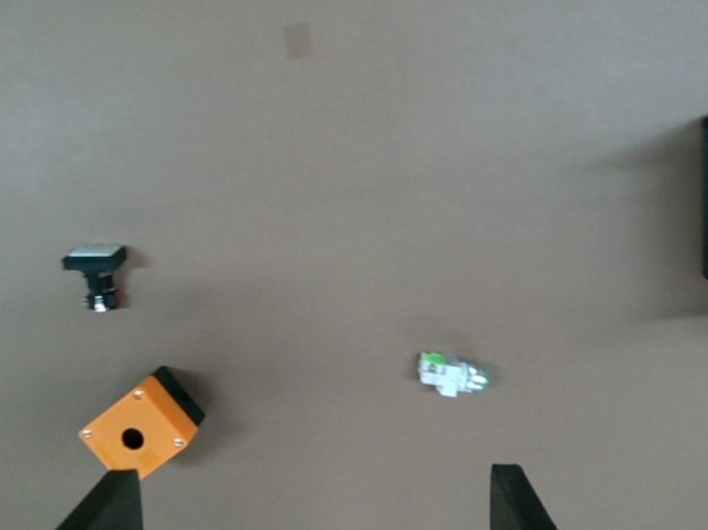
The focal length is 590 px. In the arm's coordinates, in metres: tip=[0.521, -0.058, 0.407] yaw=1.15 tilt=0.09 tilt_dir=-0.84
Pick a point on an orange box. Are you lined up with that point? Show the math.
Orange box: pixel (149, 426)
Spot straight below the gripper: (362, 248)
Gap right in the picture ~ -0.195 m
Gap up in the picture ~ -0.153 m
Picture right, in the arm's axes = (cos(yaw), sin(yaw)) = (cos(1.15), sin(1.15)) = (0.408, 0.913)
Picture up, in the arm's axes = (-sin(yaw), cos(yaw)) = (-0.913, 0.408)
Move = gap right * picture right + gap up * picture up = -0.195 * (0.408, 0.913) + (-0.153) * (-0.913, 0.408) = (0.060, -0.240) m
Target = tip + move = (0.521, -0.058) + (0.060, -0.240) = (0.581, -0.298) m
Length of the move = sqrt(0.060**2 + (-0.240)**2) = 0.247 m
Lined up (within 0.02 m)? 0.247 >= 0.02, so no
